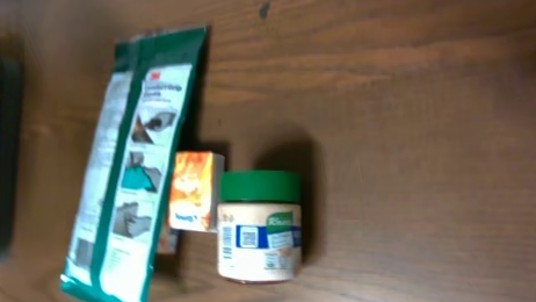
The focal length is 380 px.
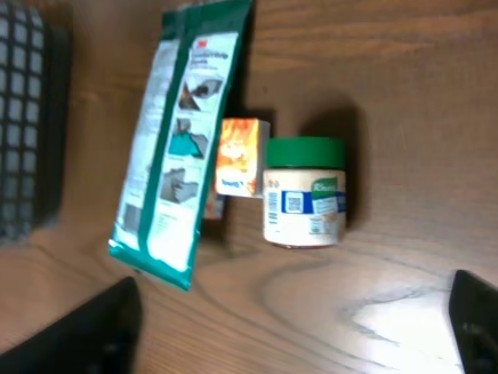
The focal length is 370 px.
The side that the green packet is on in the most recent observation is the left.
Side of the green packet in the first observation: left.
